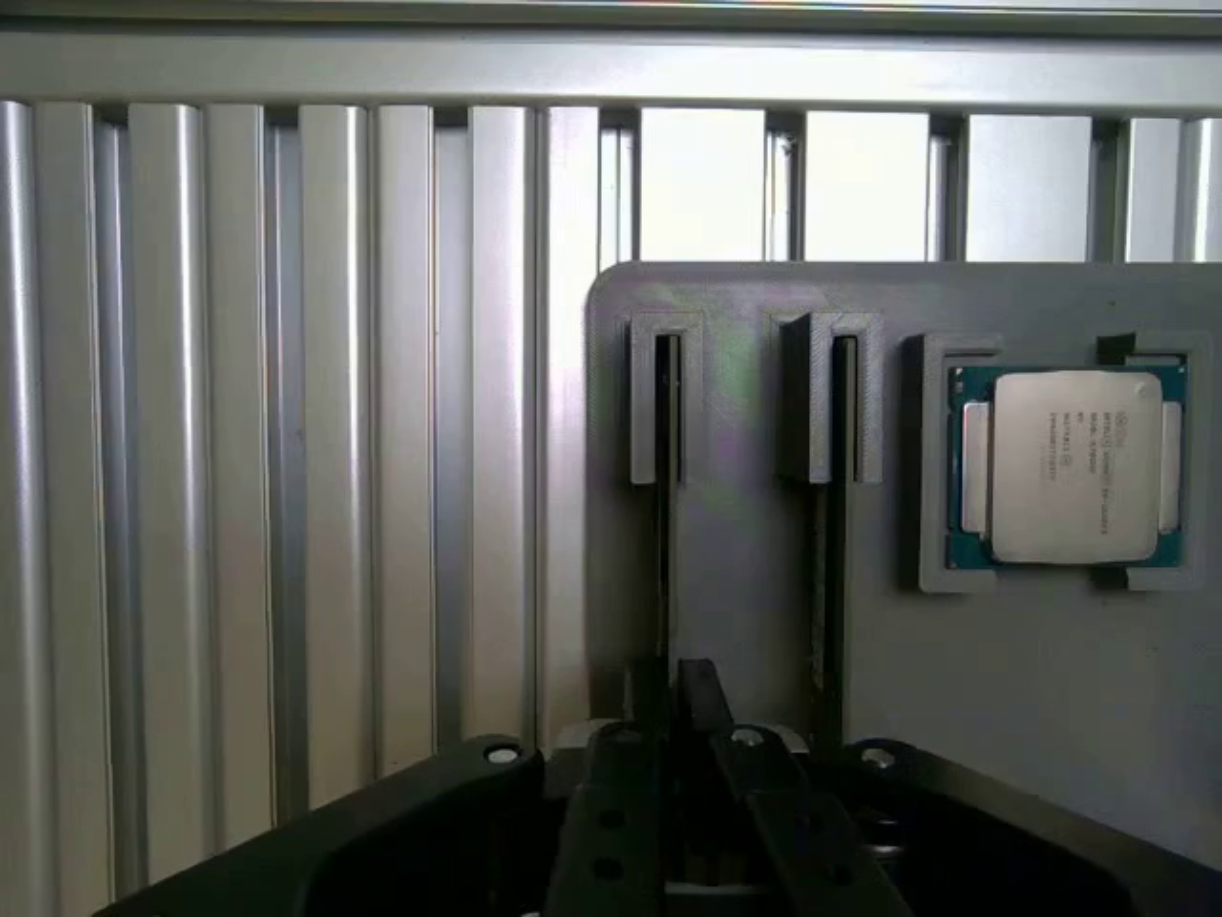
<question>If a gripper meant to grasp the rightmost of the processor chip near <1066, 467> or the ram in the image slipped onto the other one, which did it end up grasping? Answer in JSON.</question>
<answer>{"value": "the ram"}</answer>
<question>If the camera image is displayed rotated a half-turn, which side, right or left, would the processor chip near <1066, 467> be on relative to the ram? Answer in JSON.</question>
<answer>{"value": "left"}</answer>
